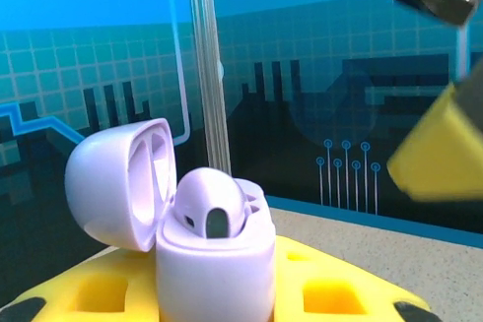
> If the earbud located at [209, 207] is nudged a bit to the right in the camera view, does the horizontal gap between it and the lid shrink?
No.
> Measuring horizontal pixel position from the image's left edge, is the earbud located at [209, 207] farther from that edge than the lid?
Yes.
